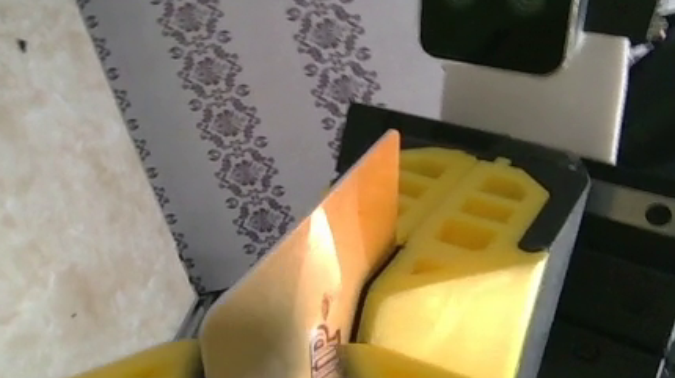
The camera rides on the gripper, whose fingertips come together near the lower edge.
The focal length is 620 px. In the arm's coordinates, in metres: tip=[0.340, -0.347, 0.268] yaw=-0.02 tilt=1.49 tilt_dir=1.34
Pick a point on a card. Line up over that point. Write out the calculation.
Card: pixel (288, 345)
Where the gripper would land: (274, 371)
Error right in the picture: about -0.002 m
Error up in the picture: about 0.002 m
Picture right, in the arm's axes = (cos(yaw), sin(yaw)) = (cos(-0.02), sin(-0.02)) = (1.000, -0.020)
Picture up, in the arm's axes = (-sin(yaw), cos(yaw)) = (0.020, 1.000)
Move = error right * picture right + error up * picture up = -0.002 * (1.000, -0.020) + 0.002 * (0.020, 1.000) = (-0.002, 0.002) m
Target = tip + move = (0.340, -0.347) + (-0.002, 0.002) = (0.338, -0.345) m
Distance to move = sqrt((-0.002)^2 + 0.002^2) = 0.003 m
Already lined up (within 0.02 m)? 0.003 < 0.02, so yes
